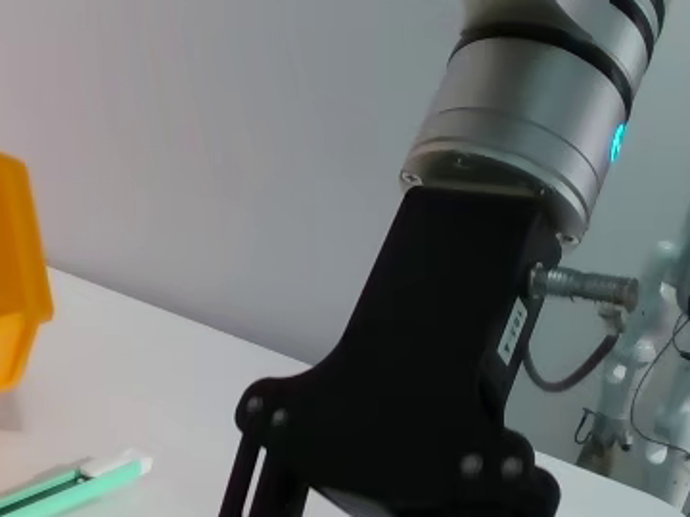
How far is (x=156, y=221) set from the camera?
0.85 m

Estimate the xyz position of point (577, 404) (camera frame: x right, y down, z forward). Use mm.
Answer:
(498, 315, 2531)

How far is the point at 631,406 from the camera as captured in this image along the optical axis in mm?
2212

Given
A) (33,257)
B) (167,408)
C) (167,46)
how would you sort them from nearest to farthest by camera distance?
(33,257)
(167,408)
(167,46)

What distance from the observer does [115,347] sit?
71.7 cm

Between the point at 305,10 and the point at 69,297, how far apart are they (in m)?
0.26

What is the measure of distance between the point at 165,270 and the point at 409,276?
1.780 feet

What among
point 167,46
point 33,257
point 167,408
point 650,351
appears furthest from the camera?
point 650,351

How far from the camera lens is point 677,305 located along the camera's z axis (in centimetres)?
216.7

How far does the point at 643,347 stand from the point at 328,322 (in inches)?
57.68

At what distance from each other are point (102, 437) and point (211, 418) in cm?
9.4

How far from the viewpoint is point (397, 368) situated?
321mm

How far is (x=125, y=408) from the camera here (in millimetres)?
615

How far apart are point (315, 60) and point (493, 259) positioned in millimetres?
523

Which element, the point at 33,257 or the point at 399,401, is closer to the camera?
the point at 399,401

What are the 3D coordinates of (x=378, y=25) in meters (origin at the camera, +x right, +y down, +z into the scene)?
(0.024, -0.164, 0.822)

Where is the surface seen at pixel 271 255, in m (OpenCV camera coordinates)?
(-0.054, -0.002, 0.851)

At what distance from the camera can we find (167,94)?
83.6 cm

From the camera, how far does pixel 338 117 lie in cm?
83.3

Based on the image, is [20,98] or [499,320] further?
[20,98]

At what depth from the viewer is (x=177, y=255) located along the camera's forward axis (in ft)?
2.80

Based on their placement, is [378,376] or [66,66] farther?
[66,66]

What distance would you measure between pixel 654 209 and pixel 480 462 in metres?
2.33
